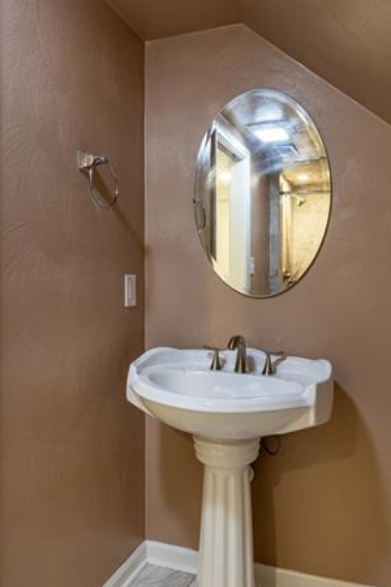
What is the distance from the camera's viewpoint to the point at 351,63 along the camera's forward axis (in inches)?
51.7

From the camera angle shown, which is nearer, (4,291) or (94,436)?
(4,291)

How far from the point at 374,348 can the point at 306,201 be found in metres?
0.57

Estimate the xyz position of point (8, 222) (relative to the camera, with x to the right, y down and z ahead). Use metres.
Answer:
(-0.49, -0.19, 1.20)

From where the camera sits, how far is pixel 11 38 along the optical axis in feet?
3.91

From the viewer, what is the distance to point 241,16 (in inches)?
64.0

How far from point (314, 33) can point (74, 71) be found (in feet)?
2.43

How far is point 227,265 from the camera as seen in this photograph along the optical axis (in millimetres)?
1726

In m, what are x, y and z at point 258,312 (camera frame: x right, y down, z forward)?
(0.24, 0.07, 1.69)

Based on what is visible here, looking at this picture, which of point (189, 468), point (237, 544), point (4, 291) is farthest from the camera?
point (189, 468)

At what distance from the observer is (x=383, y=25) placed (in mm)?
1014

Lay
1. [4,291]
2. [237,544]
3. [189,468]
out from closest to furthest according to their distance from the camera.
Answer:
[4,291], [237,544], [189,468]

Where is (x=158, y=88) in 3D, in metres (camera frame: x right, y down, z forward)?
(-0.15, -0.83, 1.82)

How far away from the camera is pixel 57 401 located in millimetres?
1388

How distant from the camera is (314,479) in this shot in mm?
1639

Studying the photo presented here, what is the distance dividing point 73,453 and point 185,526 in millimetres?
680

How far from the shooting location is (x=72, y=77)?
142 centimetres

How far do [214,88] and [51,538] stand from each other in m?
1.64

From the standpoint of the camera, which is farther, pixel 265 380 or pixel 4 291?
pixel 265 380

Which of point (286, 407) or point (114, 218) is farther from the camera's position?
point (114, 218)

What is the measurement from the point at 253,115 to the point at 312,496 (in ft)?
4.67

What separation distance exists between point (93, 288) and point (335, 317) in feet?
2.80

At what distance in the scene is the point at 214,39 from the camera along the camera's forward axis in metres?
1.73
